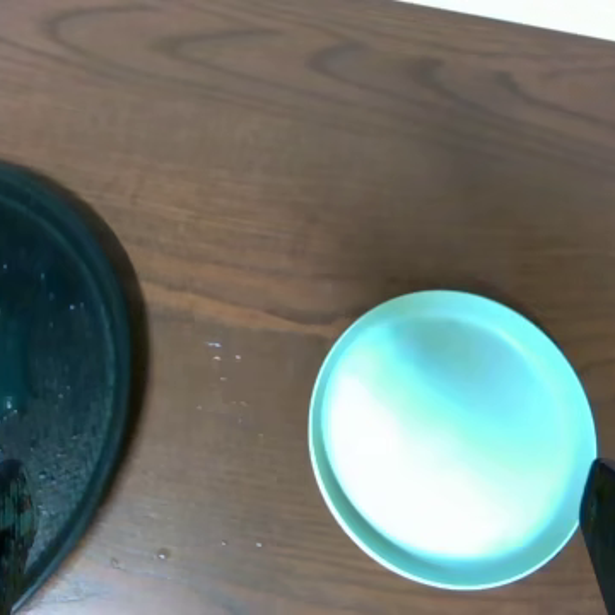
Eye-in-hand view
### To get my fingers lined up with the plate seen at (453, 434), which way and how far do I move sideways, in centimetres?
10.2 cm to the right.

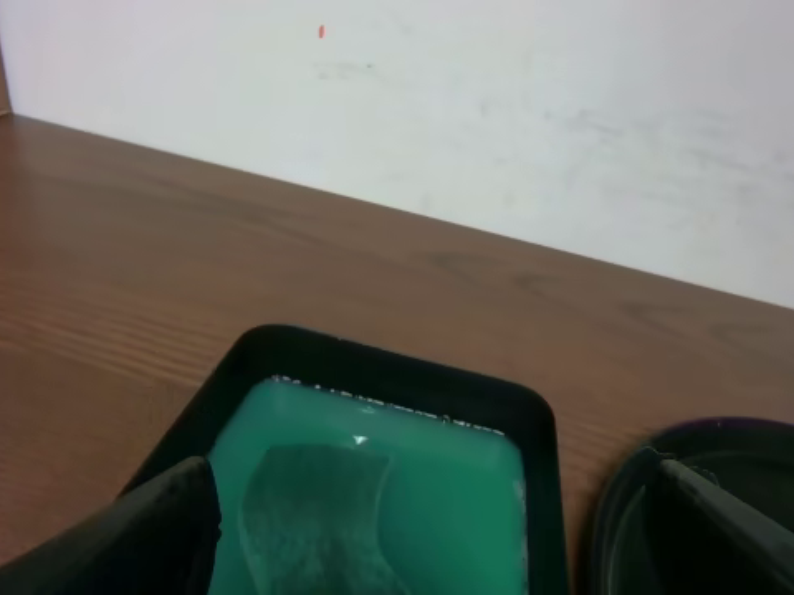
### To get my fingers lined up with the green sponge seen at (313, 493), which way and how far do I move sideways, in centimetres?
5.3 cm to the left.

